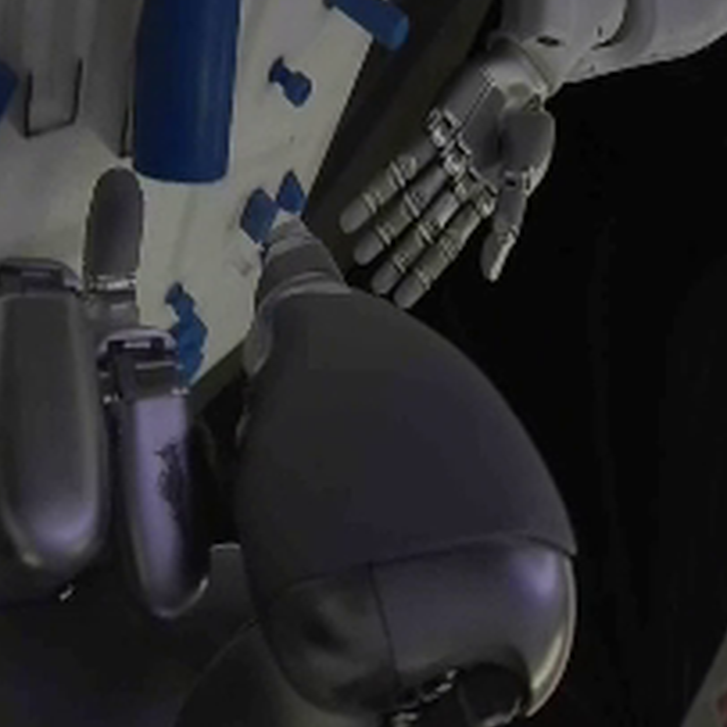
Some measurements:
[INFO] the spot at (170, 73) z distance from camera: 120 mm.
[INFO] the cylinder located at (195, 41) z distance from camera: 118 mm.
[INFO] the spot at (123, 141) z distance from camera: 136 mm.
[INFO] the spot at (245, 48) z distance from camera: 186 mm.
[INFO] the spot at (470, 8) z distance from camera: 534 mm.
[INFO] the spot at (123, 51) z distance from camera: 118 mm.
